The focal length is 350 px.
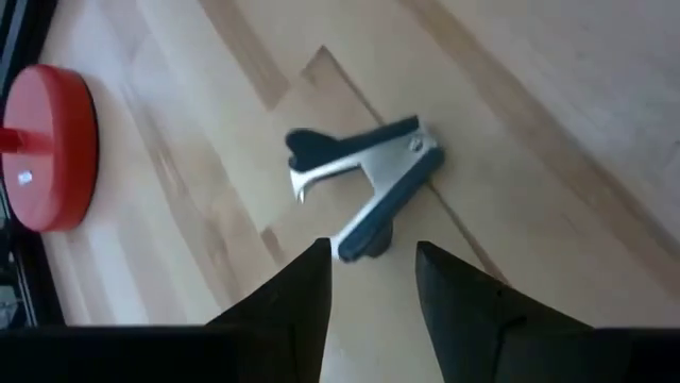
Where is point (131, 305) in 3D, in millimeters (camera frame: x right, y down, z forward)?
(-162, 85, 260)

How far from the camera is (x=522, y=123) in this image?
0.381 ft

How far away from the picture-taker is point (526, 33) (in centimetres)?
11.5

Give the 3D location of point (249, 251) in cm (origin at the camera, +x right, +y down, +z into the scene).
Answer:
(-5.2, 3.1, 19.1)

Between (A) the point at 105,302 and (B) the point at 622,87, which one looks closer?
(B) the point at 622,87

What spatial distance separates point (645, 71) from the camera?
9.8 cm

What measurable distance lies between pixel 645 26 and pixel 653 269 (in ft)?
0.229

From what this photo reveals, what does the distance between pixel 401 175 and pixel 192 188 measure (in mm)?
145

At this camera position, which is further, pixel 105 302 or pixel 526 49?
pixel 105 302

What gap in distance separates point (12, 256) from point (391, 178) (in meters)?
0.427

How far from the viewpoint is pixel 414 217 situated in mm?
138

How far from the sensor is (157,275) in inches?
9.46

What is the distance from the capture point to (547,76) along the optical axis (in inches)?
4.41

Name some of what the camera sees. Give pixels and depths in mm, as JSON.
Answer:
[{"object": "staple remover", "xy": [395, 162], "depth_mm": 132}]

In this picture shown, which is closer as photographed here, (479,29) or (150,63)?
(479,29)

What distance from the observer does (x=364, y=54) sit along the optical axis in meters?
0.149

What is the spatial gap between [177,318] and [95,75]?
222 mm

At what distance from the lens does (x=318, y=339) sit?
3.25 inches
